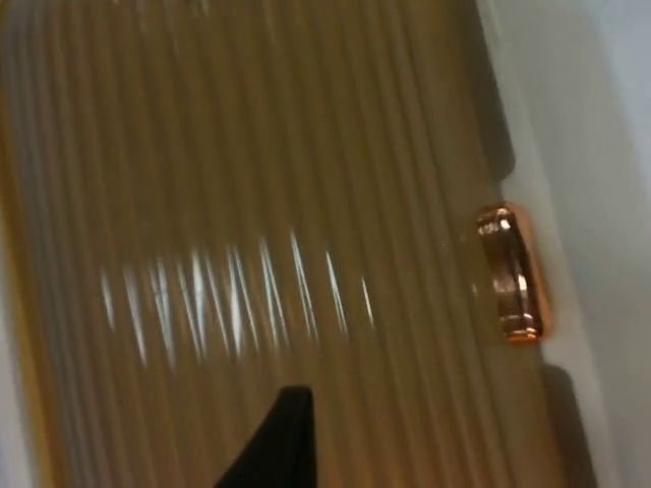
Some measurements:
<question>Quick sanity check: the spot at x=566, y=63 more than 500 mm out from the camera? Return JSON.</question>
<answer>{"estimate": false}</answer>
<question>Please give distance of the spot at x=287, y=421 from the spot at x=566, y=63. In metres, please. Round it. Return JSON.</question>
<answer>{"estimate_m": 0.23}</answer>
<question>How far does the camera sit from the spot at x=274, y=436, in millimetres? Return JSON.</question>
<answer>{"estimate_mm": 97}</answer>
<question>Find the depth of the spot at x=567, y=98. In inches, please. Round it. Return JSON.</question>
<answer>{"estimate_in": 10}</answer>
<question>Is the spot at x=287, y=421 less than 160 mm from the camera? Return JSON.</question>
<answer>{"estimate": true}</answer>
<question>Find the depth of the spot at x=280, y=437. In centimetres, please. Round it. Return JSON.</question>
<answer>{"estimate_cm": 10}</answer>
